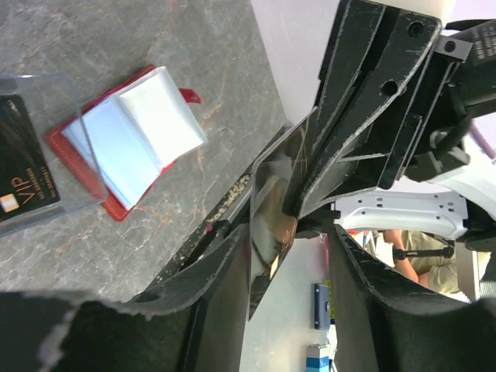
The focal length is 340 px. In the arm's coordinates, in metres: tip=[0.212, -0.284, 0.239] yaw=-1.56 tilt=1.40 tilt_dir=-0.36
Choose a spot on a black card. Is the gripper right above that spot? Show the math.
Black card: at (7, 182)
Where the gripper would land: (275, 229)
Offset right in the image ≈ -0.012 m
Offset up in the image ≈ 0.047 m
Image right, in the arm's axes = (cos(yaw), sin(yaw)) = (cos(-1.56), sin(-1.56)) = (0.011, -1.000)
Image up, in the arm's axes = (-sin(yaw), cos(yaw)) = (1.000, 0.011)
Move = offset right × image right + offset up × image up = -0.012 × (0.011, -1.000) + 0.047 × (1.000, 0.011) = (0.047, 0.013) m
Goal = tip + move = (0.212, -0.284) + (0.047, 0.013) = (0.259, -0.271) m
Distance to move = √(0.047² + 0.013²) = 0.049 m
Lined up (within 0.02 m)? 0.049 ≥ 0.02, so no
